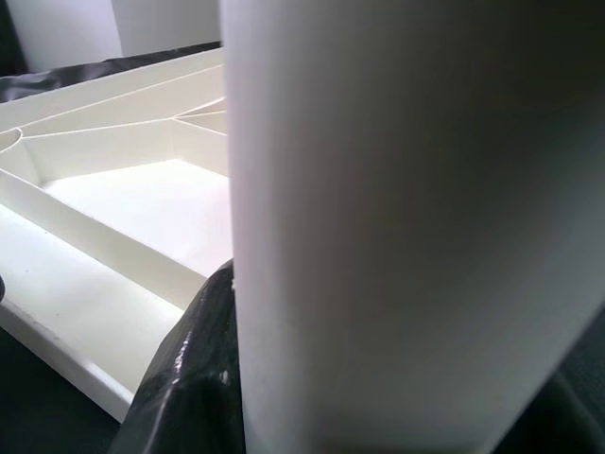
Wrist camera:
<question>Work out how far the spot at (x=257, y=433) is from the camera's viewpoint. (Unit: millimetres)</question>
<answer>~61 millimetres.</answer>
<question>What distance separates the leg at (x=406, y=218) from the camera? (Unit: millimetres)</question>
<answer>~47 millimetres.</answer>
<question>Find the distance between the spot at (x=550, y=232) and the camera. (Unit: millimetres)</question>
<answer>~50 millimetres.</answer>
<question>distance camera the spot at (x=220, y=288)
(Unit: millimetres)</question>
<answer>~71 millimetres.</answer>
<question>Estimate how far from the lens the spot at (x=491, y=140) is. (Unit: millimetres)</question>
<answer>~44 millimetres.</answer>
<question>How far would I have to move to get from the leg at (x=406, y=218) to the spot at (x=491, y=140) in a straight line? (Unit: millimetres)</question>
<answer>~13 millimetres.</answer>
